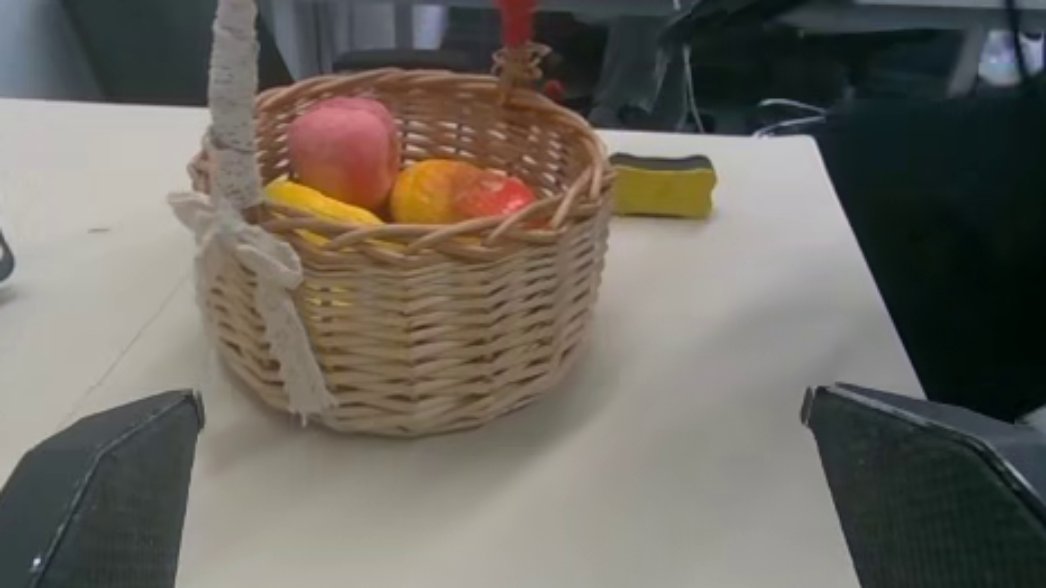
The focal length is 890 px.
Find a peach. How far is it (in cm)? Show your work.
Pixel: (342, 138)
Edge pixels: (290, 128), (399, 164)
Size in the image = √((399 − 290)² + (164 − 128)²) = 115 px
Real size ≈ 5.8 cm
Depth = focal length × real size / size in the image = 890 × 5.8 / 115 = 44.9 cm
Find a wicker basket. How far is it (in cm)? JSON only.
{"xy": [441, 328], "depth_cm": 34.7}
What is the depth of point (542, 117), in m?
0.453
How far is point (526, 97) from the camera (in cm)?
45.6
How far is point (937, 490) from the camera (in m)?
0.078
